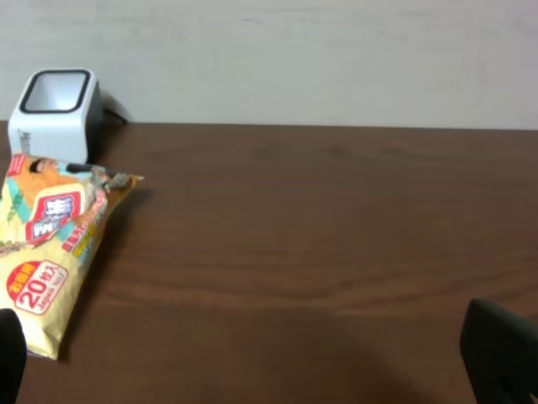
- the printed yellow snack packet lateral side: Left
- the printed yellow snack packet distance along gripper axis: 166 mm
